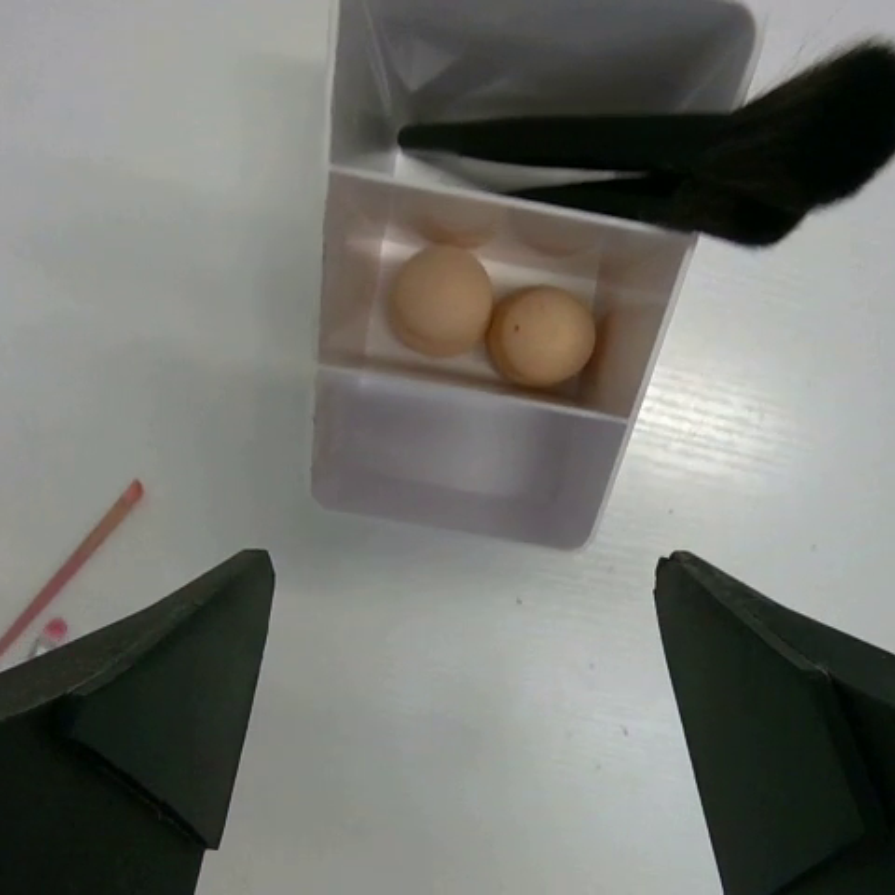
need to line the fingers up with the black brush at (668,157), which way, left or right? Right
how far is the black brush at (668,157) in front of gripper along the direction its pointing 3.3 inches
